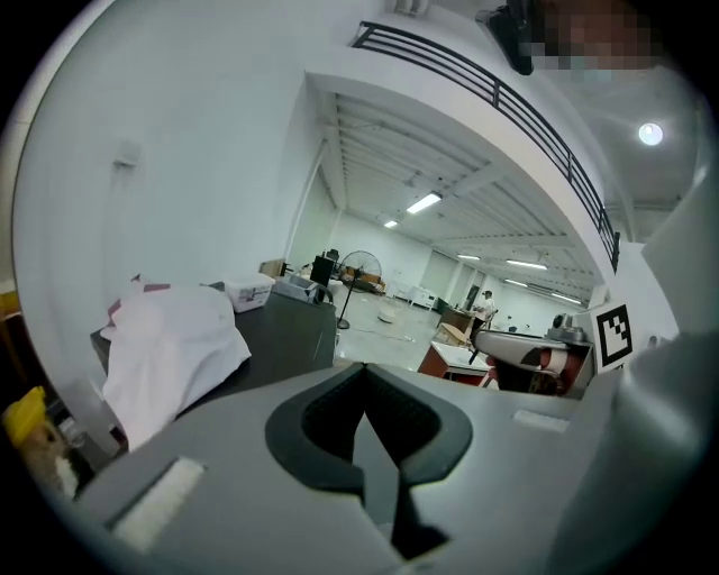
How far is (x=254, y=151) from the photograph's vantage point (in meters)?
0.830

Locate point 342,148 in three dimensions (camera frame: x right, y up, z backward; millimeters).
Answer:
(-320, 2165, -2309)

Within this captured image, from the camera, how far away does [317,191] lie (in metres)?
2.991

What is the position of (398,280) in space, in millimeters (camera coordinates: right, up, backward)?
(1135, 67, -5195)

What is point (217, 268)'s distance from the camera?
933 millimetres

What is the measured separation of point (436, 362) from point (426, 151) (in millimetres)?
2439

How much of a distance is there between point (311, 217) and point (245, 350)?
3439 mm

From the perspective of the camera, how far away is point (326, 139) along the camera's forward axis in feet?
6.035

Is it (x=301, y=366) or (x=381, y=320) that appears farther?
(x=381, y=320)

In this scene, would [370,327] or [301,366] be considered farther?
[370,327]

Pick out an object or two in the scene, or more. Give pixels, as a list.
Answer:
- standing fan (356, 270)
- cloth (169, 347)

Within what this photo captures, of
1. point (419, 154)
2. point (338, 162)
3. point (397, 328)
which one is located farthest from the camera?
point (397, 328)

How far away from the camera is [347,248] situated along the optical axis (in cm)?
521.9

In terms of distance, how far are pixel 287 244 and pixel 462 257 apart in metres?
4.990

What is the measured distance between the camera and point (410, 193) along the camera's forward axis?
10.346 feet

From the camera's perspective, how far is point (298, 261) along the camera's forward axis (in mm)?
3406

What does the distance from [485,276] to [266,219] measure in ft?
19.505

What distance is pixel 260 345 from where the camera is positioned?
13.81 inches
